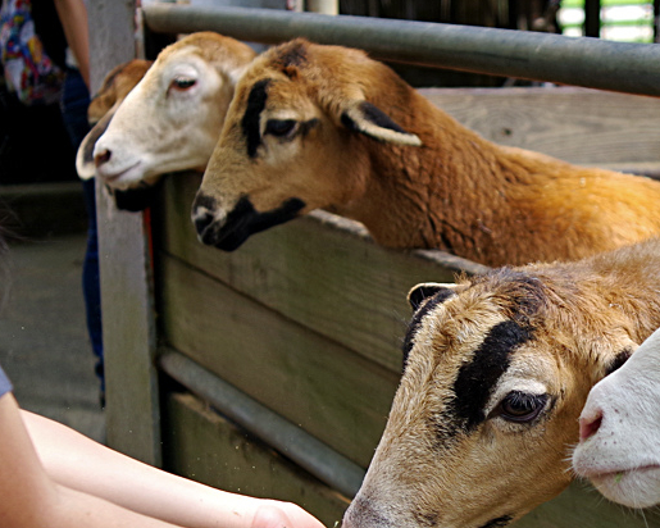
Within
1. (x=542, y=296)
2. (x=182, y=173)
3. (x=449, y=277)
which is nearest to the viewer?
(x=542, y=296)

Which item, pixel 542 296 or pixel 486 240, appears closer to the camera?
pixel 542 296

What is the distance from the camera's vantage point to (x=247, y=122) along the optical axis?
2.92 m

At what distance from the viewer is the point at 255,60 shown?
2.98 m

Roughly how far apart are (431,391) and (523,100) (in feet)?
9.00

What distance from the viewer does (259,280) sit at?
10.7 ft

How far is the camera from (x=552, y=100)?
4.36 meters

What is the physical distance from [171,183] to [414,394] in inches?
86.8

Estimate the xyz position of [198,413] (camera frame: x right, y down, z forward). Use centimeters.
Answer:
(-41, 46, 383)

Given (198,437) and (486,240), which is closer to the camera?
(486,240)

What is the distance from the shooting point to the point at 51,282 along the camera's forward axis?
8298 millimetres

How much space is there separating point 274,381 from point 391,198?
0.72 m

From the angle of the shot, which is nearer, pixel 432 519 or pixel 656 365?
pixel 656 365

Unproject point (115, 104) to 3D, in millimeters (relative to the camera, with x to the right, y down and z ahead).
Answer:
(-626, -469, 3655)

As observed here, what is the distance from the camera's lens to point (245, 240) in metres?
3.15

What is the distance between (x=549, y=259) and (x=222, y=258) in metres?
1.15

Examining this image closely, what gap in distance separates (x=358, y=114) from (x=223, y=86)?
2.16 feet

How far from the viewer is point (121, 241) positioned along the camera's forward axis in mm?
4078

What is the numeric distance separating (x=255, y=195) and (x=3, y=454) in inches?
70.9

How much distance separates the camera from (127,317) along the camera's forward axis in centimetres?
414

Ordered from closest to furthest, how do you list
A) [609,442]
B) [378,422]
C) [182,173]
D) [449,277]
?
[609,442]
[449,277]
[378,422]
[182,173]

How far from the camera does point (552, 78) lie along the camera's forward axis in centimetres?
188

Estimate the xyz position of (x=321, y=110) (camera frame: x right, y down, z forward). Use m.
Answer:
(-0.02, -0.36, 2.88)
